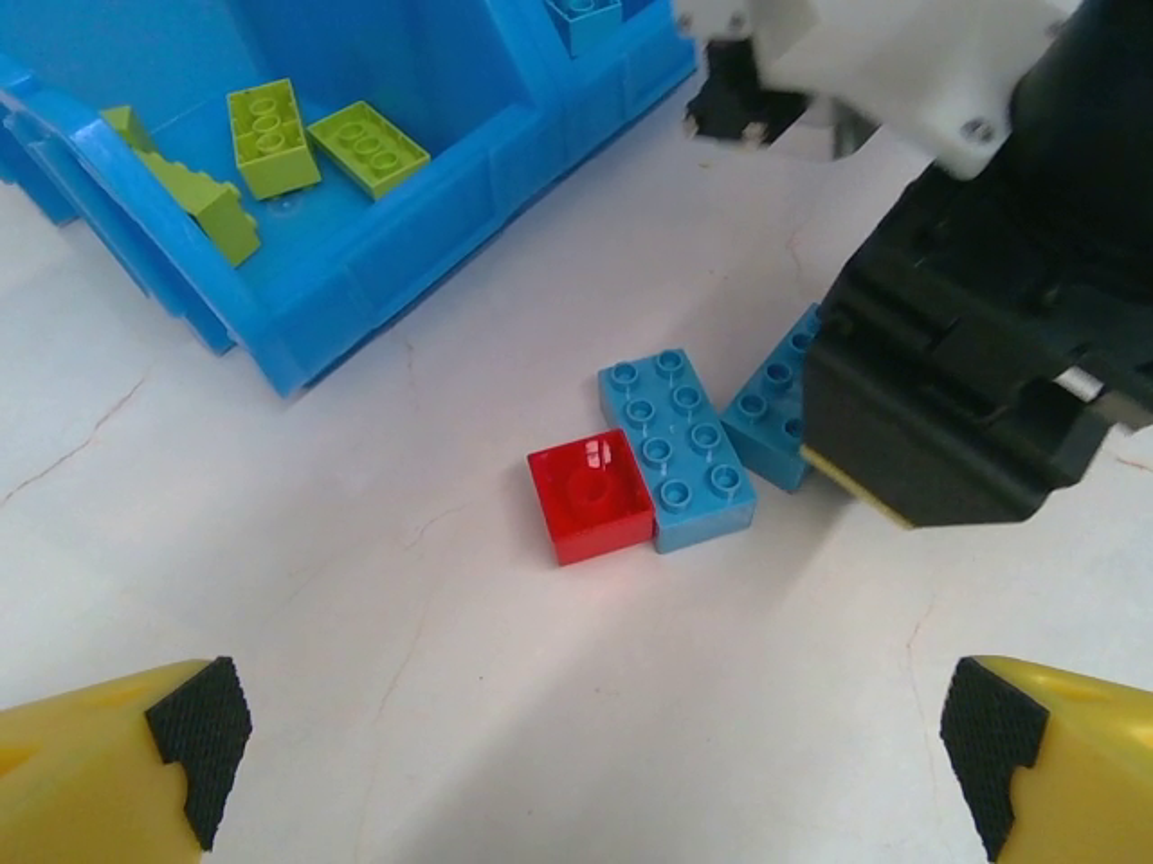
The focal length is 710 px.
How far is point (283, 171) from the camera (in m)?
0.321
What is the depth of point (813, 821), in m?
0.181
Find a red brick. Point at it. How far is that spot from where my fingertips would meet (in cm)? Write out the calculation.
Where the fingertips would meet: at (589, 694), depth ≈ 9.4 cm
Red brick: at (590, 497), depth ≈ 21.3 cm
Ahead = object depth - fingertip depth = 21.3 - 9.4 = 11.9 cm
Right of the fingertips ≈ 0.2 cm
Down from the fingertips ≈ -1.5 cm
Straight-line distance = sqrt(ahead^2 + right^2 + down^2) = sqrt(11.9^2 + 0.2^2 + (-1.5)^2) = 12.0 cm
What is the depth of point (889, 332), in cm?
14.7
